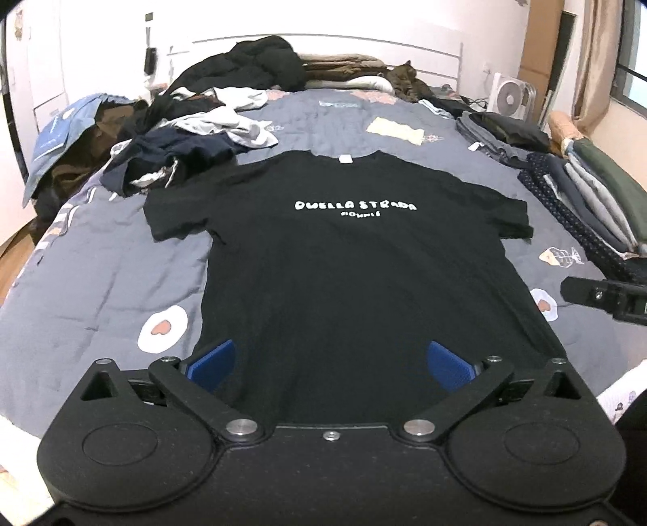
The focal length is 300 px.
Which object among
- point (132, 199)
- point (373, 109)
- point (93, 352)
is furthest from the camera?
point (373, 109)

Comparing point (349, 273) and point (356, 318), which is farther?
point (349, 273)

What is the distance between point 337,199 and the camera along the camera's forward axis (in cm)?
53.7

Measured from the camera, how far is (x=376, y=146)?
0.781m

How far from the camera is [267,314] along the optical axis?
0.333 metres

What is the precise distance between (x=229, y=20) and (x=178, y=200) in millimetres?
1562

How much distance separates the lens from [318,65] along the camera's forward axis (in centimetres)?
125.9

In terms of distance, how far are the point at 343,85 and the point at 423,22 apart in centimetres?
80.2

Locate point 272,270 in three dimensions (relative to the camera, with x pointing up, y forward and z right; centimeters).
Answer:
(-0.5, 38.5, -7.6)

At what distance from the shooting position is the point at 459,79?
5.377ft

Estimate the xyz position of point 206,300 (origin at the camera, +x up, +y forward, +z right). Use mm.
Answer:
(-39, 337, -148)

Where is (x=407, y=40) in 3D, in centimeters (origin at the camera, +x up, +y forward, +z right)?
(139.8, 143.4, 46.8)

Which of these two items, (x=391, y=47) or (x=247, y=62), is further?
(x=391, y=47)

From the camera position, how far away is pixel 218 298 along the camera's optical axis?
0.340 metres

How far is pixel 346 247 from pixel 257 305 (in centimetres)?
16.2

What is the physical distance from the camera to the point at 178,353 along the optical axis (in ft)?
0.945

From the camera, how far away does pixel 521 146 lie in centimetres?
79.7

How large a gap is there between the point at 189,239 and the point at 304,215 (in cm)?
18.9

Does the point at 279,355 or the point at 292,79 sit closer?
the point at 279,355

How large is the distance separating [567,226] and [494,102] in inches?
56.73

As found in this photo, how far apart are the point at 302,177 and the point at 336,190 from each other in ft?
0.252

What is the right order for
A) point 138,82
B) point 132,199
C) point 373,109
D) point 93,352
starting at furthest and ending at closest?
point 138,82 > point 373,109 > point 132,199 > point 93,352

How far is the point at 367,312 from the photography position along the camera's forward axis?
0.353 m
